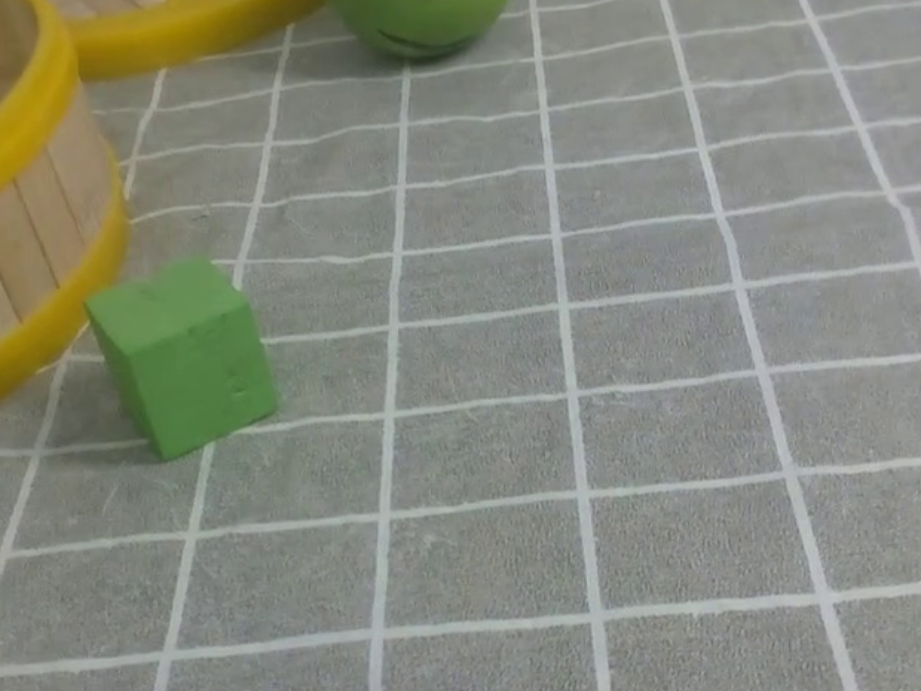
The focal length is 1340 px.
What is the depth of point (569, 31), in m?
0.513
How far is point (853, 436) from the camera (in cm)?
32.5
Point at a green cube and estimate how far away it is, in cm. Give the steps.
Location: (183, 354)
Opposite edges: (152, 274), (223, 436)
Apparent span = √((223 − 152)² + (436 − 274)²) = 177 px
Physical span ≈ 4.6 cm
Depth = focal length × physical span / apparent span = 1340 × 4.6 / 177 = 34.8 cm
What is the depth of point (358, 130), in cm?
48.1
